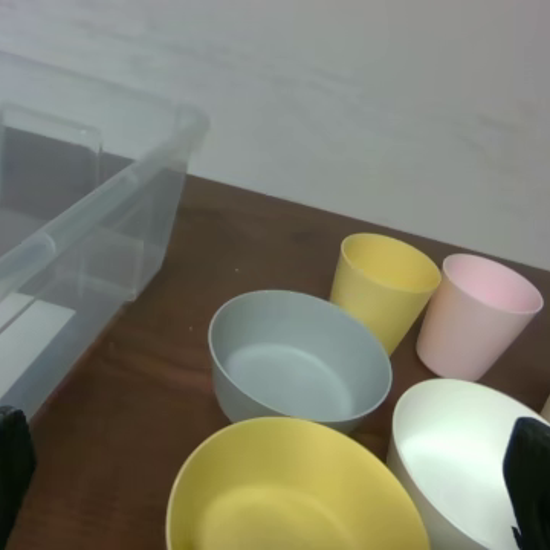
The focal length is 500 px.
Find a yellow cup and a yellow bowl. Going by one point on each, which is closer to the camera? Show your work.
Yellow cup: pixel (373, 297), depth ~ 34.4 cm
Yellow bowl: pixel (284, 488), depth ~ 27.2 cm
Compare the depths: 27.2 < 34.4
Closer: yellow bowl
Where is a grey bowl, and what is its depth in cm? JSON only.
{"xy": [301, 359], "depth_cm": 37.0}
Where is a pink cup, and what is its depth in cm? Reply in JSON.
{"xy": [485, 304], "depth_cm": 34.3}
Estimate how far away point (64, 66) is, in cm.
56.9
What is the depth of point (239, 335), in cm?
35.0
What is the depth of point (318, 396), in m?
0.346
